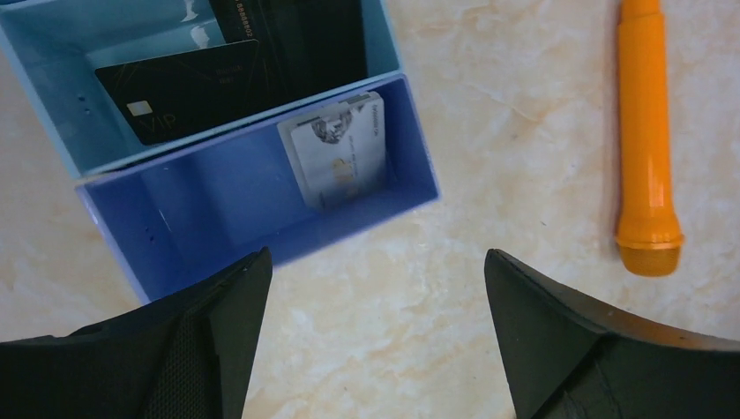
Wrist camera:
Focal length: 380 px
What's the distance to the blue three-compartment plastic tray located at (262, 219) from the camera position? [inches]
Approx. 10.5 in
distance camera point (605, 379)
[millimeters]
Approx. 69 mm
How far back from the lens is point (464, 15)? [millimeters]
Approx. 280 mm
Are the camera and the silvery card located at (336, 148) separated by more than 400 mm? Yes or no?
No
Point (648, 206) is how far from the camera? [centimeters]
Approx. 31.1 cm
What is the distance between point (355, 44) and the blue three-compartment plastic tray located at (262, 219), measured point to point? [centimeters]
Approx. 13.2 cm
